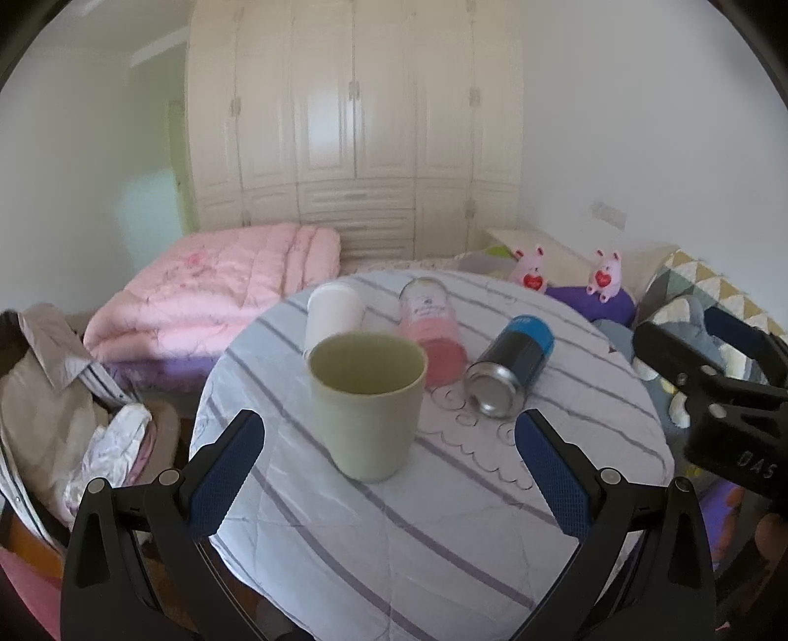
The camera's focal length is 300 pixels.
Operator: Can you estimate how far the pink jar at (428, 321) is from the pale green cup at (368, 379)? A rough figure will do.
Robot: 11 cm
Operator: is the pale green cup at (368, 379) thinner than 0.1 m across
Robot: yes
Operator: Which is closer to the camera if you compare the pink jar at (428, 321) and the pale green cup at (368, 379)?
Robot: the pale green cup
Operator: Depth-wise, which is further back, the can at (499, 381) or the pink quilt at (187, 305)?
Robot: the pink quilt
